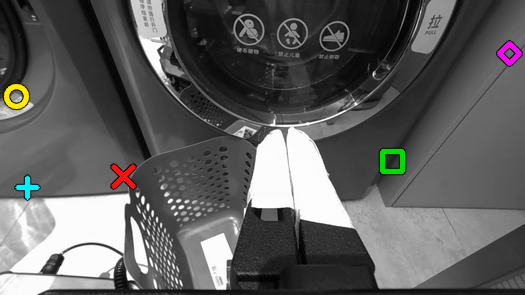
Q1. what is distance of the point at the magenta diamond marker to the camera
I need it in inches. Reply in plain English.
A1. The point at the magenta diamond marker appears at a camera distance of 18 inches.

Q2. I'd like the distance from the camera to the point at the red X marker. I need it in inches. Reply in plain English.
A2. Relative to the camera, the point at the red X marker sits at a depth of 30 inches.

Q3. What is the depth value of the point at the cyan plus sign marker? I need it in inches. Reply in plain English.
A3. From the lens, the point at the cyan plus sign marker is about 30 inches away.

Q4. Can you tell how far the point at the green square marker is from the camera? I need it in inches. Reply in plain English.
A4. From where the picture was taken, the point at the green square marker is about 31 inches away.

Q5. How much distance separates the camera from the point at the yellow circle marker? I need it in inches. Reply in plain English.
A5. The point at the yellow circle marker sits 23 inches from the camera.

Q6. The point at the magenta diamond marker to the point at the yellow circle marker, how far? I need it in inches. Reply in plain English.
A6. A string stretched from the point at the magenta diamond marker to the point at the yellow circle marker would measure 38 inches.

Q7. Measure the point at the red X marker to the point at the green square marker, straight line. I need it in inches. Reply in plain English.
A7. Straight-line distance, the point at the red X marker to the point at the green square marker: 31 inches.

